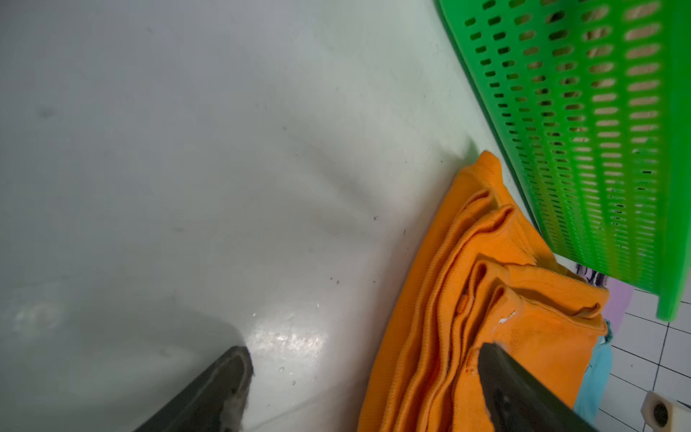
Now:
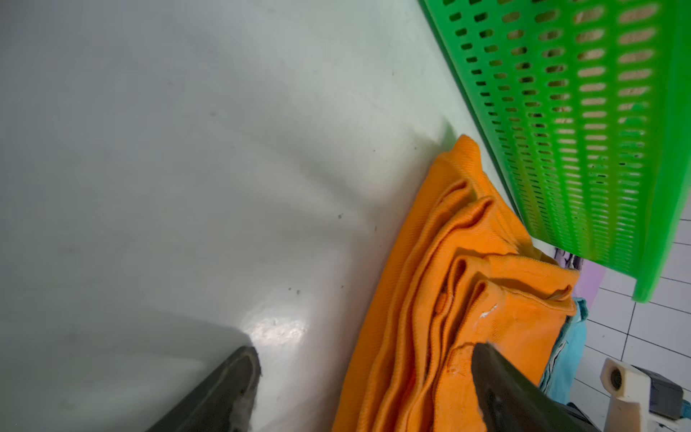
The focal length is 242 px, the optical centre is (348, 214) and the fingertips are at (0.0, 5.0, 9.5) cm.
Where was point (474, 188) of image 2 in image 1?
[495, 198]
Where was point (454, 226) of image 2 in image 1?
[476, 230]
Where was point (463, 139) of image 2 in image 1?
[485, 155]
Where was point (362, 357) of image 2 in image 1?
[389, 346]
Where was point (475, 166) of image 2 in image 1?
[496, 179]
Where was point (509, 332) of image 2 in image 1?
[529, 344]
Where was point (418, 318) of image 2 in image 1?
[443, 313]
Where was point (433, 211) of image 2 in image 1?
[457, 216]
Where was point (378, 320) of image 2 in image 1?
[406, 313]
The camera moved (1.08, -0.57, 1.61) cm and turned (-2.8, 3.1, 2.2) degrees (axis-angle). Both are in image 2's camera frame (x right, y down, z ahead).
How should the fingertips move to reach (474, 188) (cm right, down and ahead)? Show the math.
In image 1: (495, 198)
Lens distortion: small
Without the rotation = (495, 198) rotated by (2.8, -3.1, -2.2) degrees = (477, 181)
Shift in y = 181 - 188 = -7 px, too small to triangulate
Depth ≈ 13.5 cm
Right of the camera = (x - centre x) × depth / focal length = (474 - 348) × 13.5 / 242 = 7.0 cm
Down from the camera = (y - centre y) × depth / focal length = (188 - 214) × 13.5 / 242 = -1.5 cm
From the fingertips = (right, down, depth) - fingertips = (7.0, -1.5, 13.5) - (0.0, 5.0, 9.5) = (7.0, -6.5, 4.0) cm
Is that point where the fingertips would close? no
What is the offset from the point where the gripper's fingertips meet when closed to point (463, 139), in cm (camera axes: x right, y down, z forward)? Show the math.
In image 1: (485, 155)
Lens distortion: small
Without the rotation = (485, 155) rotated by (2.8, -3.1, -2.2) degrees = (467, 139)
Shift in x = 467 - 463 = 4 px, too small to triangulate
Depth ≈ 14.1 cm
Right of the camera ≈ 6.7 cm
Down from the camera ≈ -4.1 cm
From the fingertips = (right, down, depth) - fingertips = (6.7, -4.1, 14.1) - (0.0, 5.0, 9.5) = (6.7, -9.1, 4.6) cm
Is that point where the fingertips would close? no
